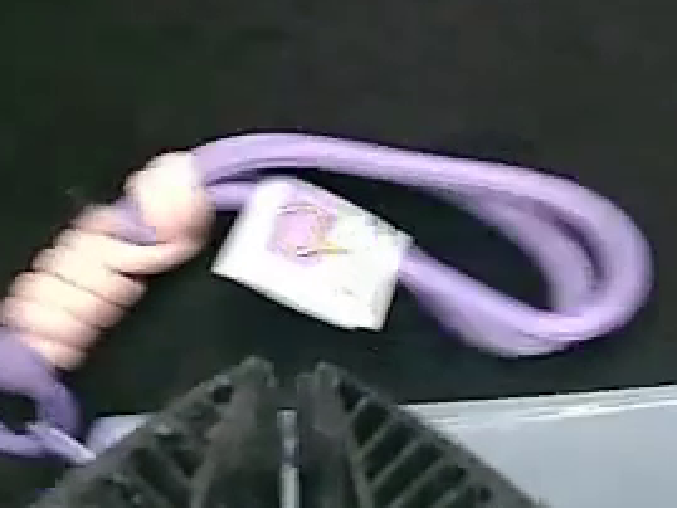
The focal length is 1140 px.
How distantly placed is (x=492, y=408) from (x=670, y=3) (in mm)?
98

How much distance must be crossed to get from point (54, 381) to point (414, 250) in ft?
0.252

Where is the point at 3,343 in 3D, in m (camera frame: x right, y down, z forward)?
(-0.066, 0.018, 0.228)

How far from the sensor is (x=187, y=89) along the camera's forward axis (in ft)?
0.798

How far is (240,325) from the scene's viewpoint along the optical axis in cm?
23.5

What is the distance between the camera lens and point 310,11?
0.247 m

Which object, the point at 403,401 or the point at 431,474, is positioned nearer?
the point at 431,474

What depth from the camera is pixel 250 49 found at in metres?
0.245

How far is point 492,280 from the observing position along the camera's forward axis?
239 mm

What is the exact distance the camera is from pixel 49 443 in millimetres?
225

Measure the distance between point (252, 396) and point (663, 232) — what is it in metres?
0.138

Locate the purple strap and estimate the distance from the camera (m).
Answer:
[542, 255], 0.238 m

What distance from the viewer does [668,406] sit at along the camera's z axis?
0.767 ft

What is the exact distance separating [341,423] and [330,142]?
0.119m

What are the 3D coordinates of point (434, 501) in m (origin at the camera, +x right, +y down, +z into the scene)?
(0.010, 0.025, 0.113)

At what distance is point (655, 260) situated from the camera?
0.240 metres

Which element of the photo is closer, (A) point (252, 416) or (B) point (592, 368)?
(A) point (252, 416)
